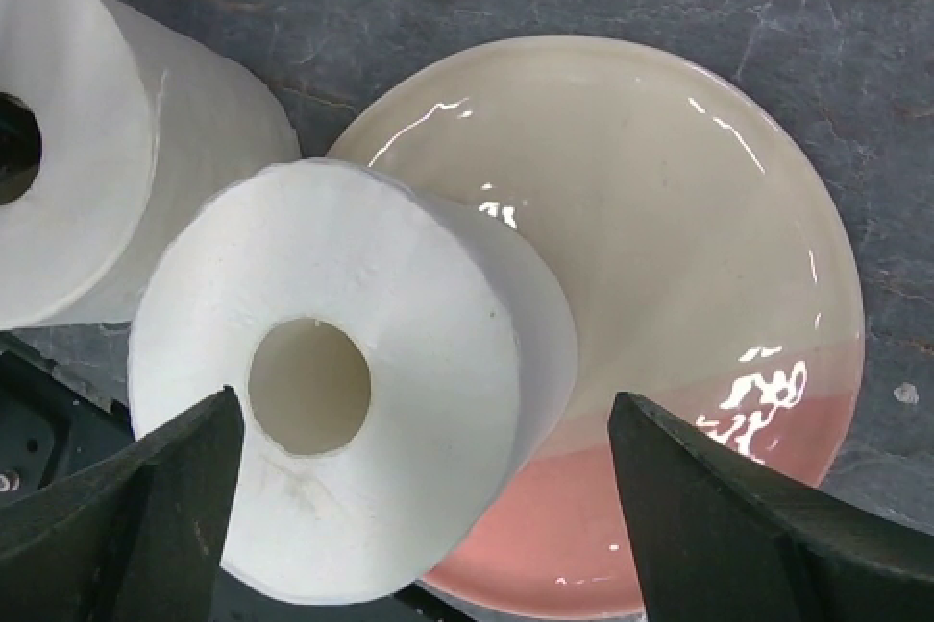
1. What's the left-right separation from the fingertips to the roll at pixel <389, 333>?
About 0.009m left, I think.
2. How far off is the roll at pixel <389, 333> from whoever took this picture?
Somewhere near 0.182m.
